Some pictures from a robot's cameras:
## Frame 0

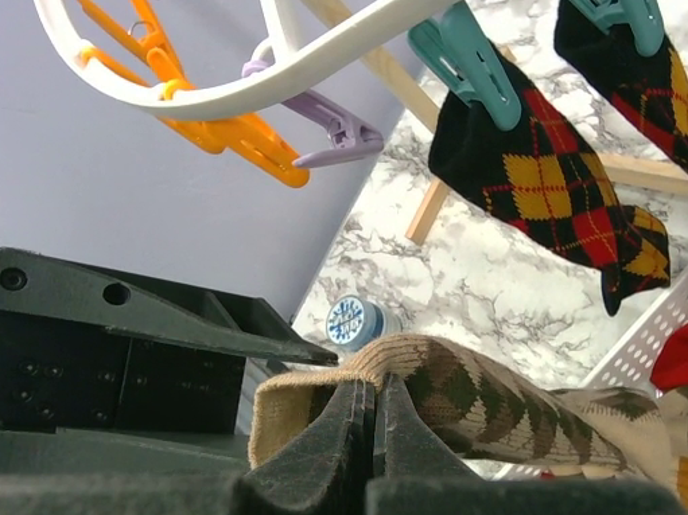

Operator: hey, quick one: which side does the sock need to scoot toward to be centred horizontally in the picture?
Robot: left
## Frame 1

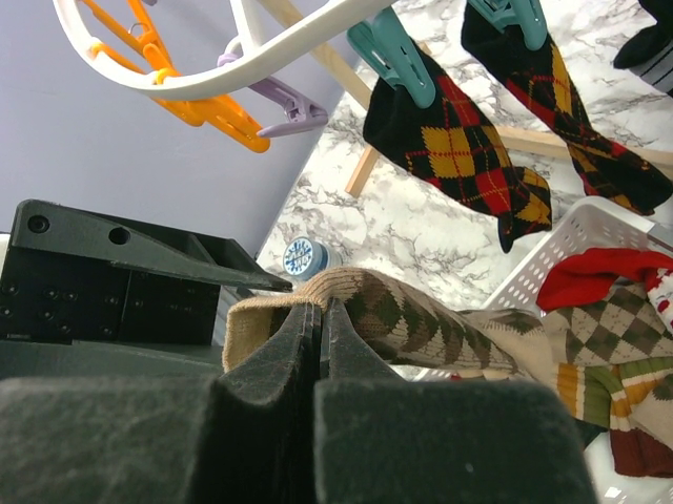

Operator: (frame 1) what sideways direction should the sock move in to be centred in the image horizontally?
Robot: left
